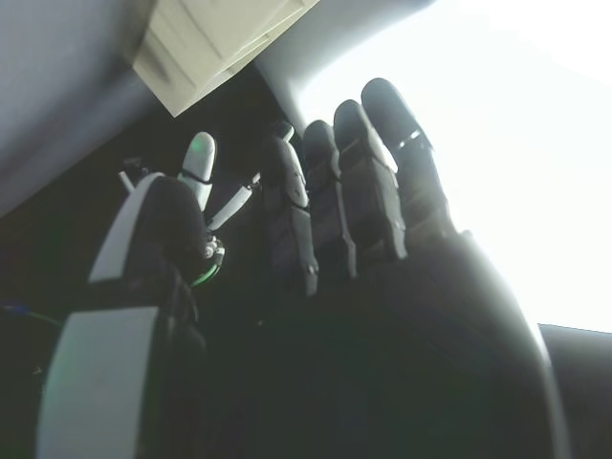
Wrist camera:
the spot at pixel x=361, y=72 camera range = 56.7 centimeters.
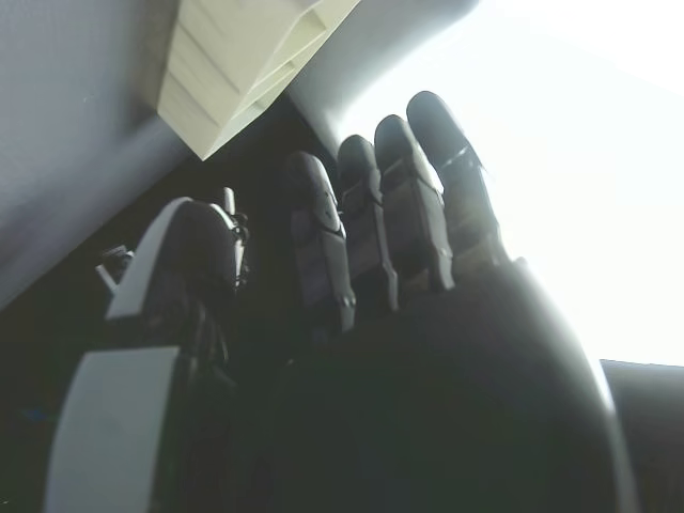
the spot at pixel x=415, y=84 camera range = 56.3 centimeters.
